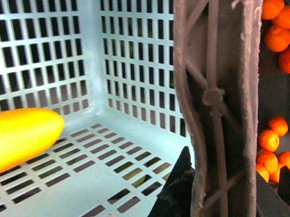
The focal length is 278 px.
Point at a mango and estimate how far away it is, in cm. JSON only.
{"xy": [5, 143], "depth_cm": 24.6}
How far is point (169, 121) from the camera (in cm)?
31.0
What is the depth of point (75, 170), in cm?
28.0
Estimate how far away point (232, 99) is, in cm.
6.7
